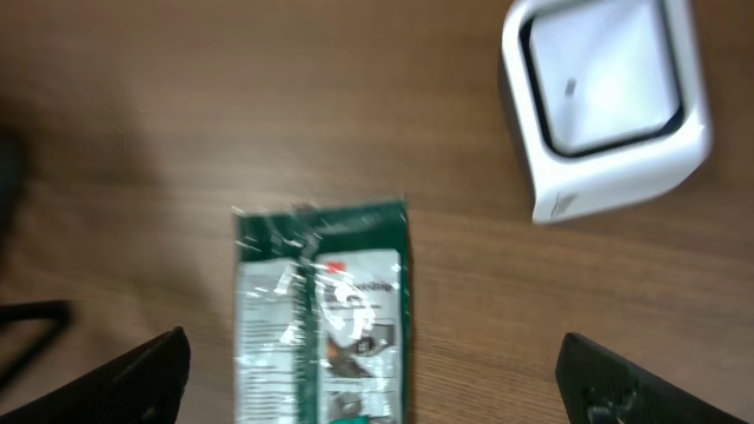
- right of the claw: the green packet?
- no
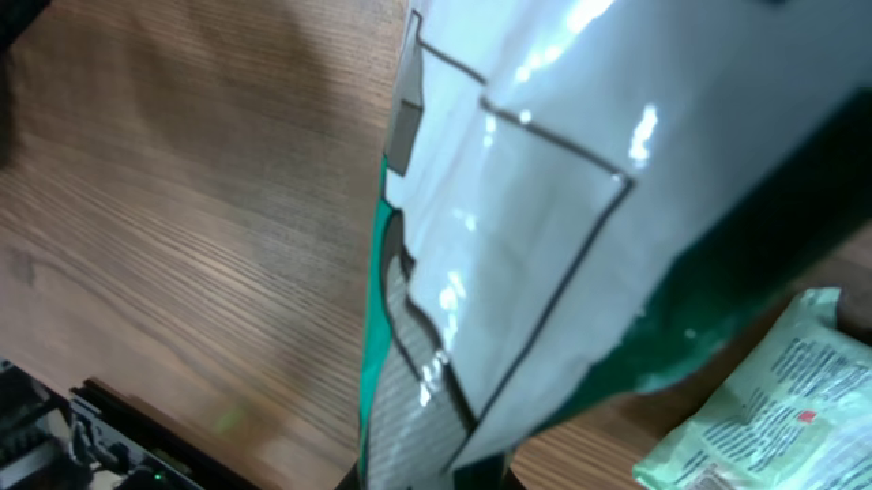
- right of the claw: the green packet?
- yes
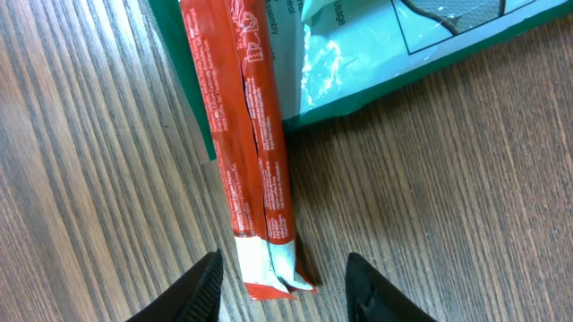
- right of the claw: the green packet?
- yes
